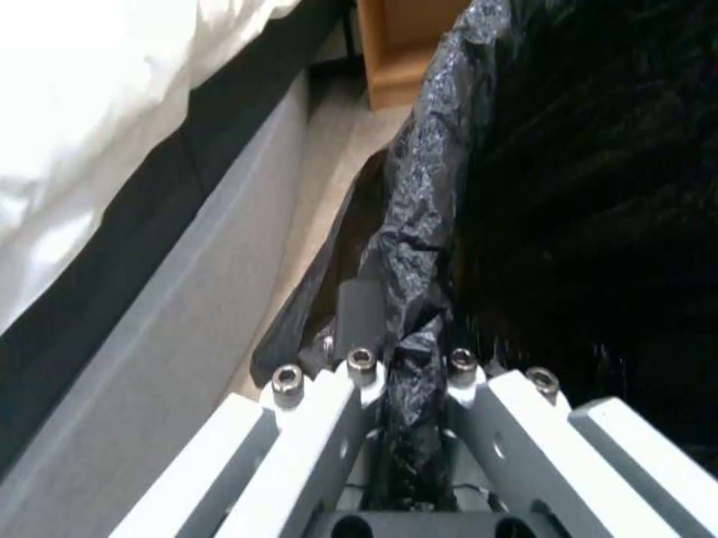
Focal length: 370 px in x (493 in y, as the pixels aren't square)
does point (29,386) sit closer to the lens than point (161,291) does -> Yes
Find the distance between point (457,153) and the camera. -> 4.7 in
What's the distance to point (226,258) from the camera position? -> 20.1 in
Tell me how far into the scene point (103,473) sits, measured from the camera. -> 13.6 in
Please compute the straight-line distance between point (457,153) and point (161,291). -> 15.4 in
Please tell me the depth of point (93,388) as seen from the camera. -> 13.1 in
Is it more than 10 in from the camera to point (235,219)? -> Yes
